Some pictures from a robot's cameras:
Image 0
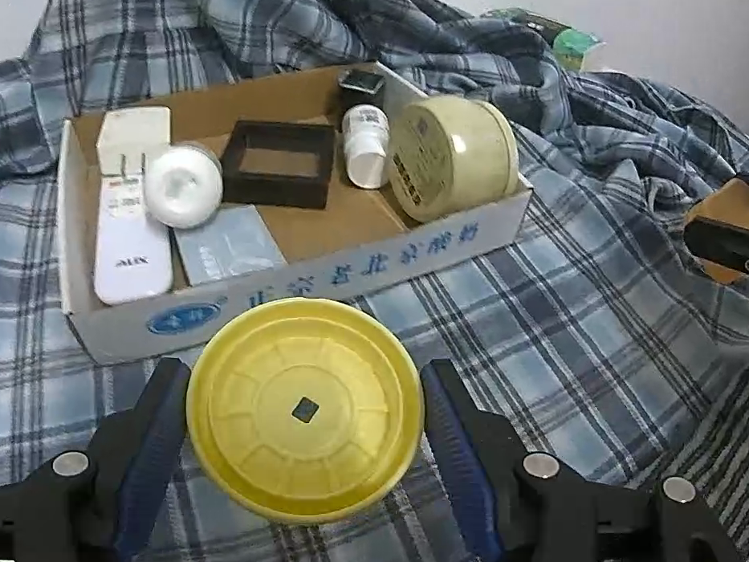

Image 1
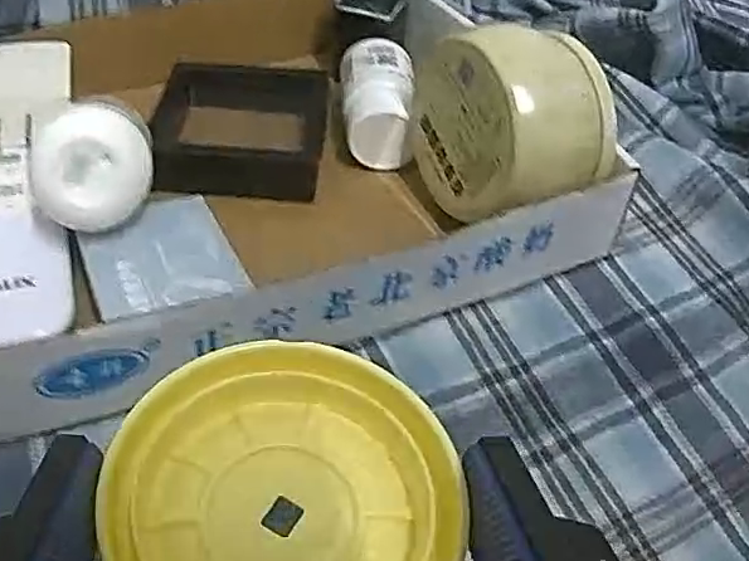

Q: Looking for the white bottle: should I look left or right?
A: Left.
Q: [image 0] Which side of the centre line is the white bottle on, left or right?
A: Left.
